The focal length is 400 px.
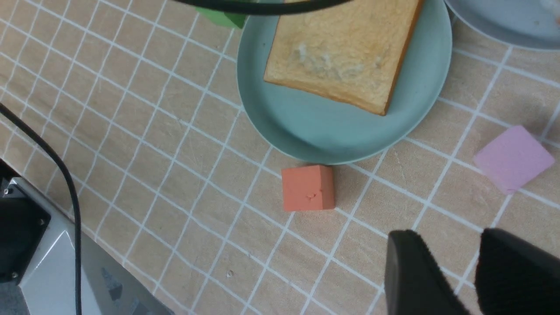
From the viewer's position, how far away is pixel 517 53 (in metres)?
0.301

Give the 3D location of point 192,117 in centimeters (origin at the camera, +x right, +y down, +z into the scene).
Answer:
(-9.9, -4.9, 40.9)

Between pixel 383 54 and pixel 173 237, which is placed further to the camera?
pixel 173 237

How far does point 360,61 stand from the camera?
327 millimetres

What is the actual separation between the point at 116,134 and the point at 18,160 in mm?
160

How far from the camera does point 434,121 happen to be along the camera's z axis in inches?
12.55

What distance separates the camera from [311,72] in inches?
13.50

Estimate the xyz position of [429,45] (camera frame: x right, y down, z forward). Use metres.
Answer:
(0.113, -0.096, 0.322)

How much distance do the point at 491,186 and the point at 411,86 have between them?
0.099m

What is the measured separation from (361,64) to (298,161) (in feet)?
0.328

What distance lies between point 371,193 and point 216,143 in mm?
160

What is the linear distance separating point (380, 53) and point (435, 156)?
0.094 meters

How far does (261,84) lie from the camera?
381mm

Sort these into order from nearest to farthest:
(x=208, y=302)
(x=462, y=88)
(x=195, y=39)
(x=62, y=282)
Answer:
1. (x=462, y=88)
2. (x=208, y=302)
3. (x=195, y=39)
4. (x=62, y=282)

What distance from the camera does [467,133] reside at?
0.309 m

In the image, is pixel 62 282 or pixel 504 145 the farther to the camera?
pixel 62 282

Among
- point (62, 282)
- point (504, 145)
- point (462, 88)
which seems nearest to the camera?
point (504, 145)

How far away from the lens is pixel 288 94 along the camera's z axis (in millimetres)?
370

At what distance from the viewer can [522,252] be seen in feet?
0.318

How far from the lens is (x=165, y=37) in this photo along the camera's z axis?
43.3cm

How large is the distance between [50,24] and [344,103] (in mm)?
404

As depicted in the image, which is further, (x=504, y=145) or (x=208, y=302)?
(x=208, y=302)

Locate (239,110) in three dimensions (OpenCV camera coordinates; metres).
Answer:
(-0.049, -0.053, 0.389)
